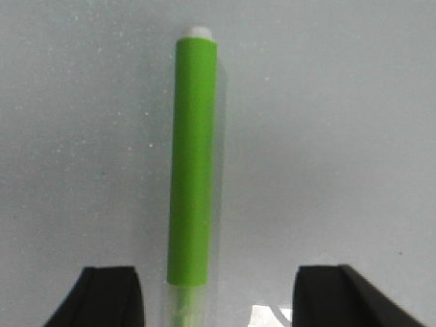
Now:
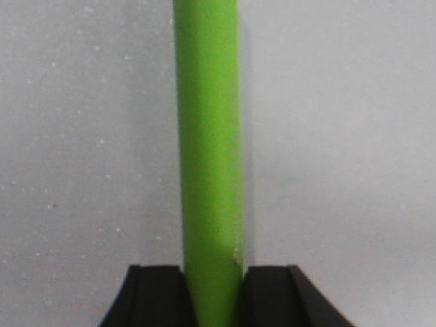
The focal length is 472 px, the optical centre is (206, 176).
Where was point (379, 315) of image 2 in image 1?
[321, 250]
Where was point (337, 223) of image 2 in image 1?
[293, 188]
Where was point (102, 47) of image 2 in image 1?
[137, 69]
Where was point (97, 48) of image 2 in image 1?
[134, 70]
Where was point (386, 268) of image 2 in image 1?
[326, 219]
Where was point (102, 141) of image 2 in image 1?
[135, 131]
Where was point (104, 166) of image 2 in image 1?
[136, 148]
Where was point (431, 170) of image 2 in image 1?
[354, 152]
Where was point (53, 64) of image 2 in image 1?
[104, 80]
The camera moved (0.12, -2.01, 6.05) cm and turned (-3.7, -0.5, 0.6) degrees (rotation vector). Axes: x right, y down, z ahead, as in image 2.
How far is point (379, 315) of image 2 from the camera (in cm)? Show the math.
Match in image 1: (321, 250)
Lens distortion: small
Without the rotation = (321, 250) rotated by (3.7, 0.5, -0.6) degrees = (325, 218)
Disparity in y = 218 - 315 = -97 px
Pixels from centre = 218 - 176 = 42 px
Depth = (focal length × move down - pixels from centre × move ahead) / disparity = (472 × (-2.01) - 42 × 6.05) / (-97) = (-948.72 - 254.1) / (-97) = -1202.82 / (-97) = 12.4 cm
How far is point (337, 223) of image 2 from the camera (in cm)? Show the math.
Match in image 1: (293, 188)
Lens distortion: small
Without the rotation = (293, 188) rotated by (3.7, 0.5, -0.6) degrees = (297, 157)
Disparity in y = 157 - 223 = -66 px
Pixels from centre = 157 - 176 = -19 px
Depth = (focal length × move down - pixels from centre × move ahead) / disparity = (472 × (-2.01) - (-19) × 6.05) / (-66) = (-948.72 - (-114.95)) / (-66) = -833.77 / (-66) = 12.6 cm
